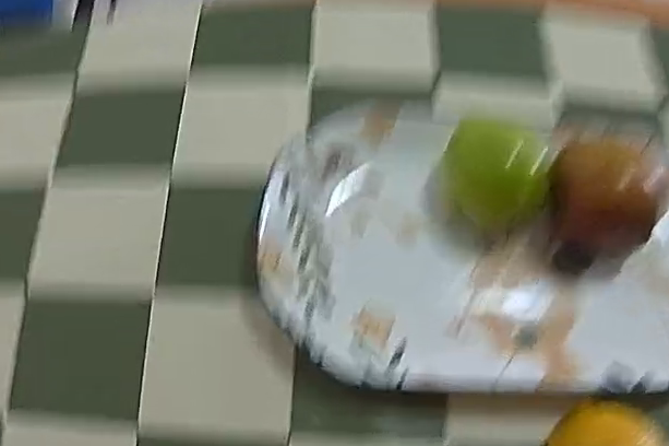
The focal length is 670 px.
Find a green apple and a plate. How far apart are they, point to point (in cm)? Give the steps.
Green apple: pixel (498, 171), depth ≈ 31.7 cm
Plate: pixel (350, 327), depth ≈ 34.3 cm
Difference across the image ≈ 10.6 cm
Depth difference = 34.3 − 31.7 = 2.6 cm
Straight-line distance = √(difference across the image² + depth difference²) = √(10.6² + 2.6²) = 10.9 cm
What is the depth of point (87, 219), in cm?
38.5
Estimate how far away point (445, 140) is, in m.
0.37
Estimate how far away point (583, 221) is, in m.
0.31
